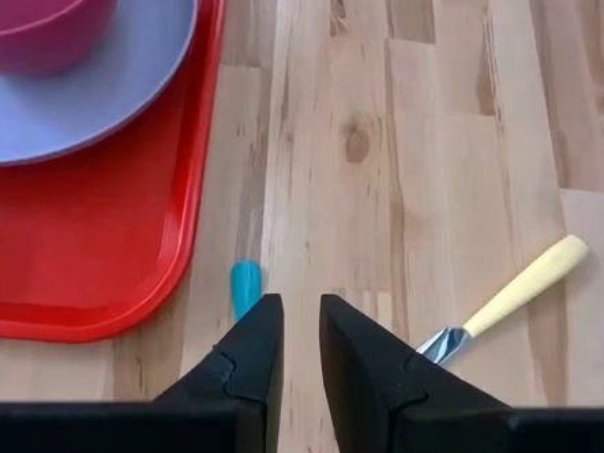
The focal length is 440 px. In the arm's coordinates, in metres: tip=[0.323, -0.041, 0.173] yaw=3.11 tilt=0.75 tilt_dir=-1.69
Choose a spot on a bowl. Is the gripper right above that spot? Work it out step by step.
Bowl: pixel (10, 33)
Going straight down, the gripper lands at: (261, 382)
Offset right in the image: about -0.136 m
Offset up in the image: about 0.162 m
Image right, in the arm's axes = (cos(yaw), sin(yaw)) = (cos(3.11), sin(3.11)) = (-1.000, 0.032)
Image up, in the arm's axes = (-sin(yaw), cos(yaw)) = (-0.032, -1.000)
Move = offset right * image right + offset up * image up = -0.136 * (-1.000, 0.032) + 0.162 * (-0.032, -1.000) = (0.131, -0.166) m
Target = tip + move = (0.323, -0.041) + (0.131, -0.166) = (0.454, -0.207) m
Distance to move = sqrt(0.131^2 + (-0.166)^2) = 0.211 m
Lined up (within 0.02 m)? 0.211 >= 0.02, so no
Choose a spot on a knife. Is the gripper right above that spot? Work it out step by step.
Knife: pixel (565, 255)
Going straight down, the gripper lands at: (261, 382)
Offset right in the image: about 0.204 m
Offset up in the image: about 0.079 m
Image right, in the arm's axes = (cos(yaw), sin(yaw)) = (cos(3.11), sin(3.11)) = (-1.000, 0.032)
Image up, in the arm's axes = (-sin(yaw), cos(yaw)) = (-0.032, -1.000)
Move = offset right * image right + offset up * image up = 0.204 * (-1.000, 0.032) + 0.079 * (-0.032, -1.000) = (-0.207, -0.072) m
Target = tip + move = (0.323, -0.041) + (-0.207, -0.072) = (0.116, -0.113) m
Distance to move = sqrt((-0.207)^2 + (-0.072)^2) = 0.219 m
Lined up (within 0.02 m)? 0.219 >= 0.02, so no
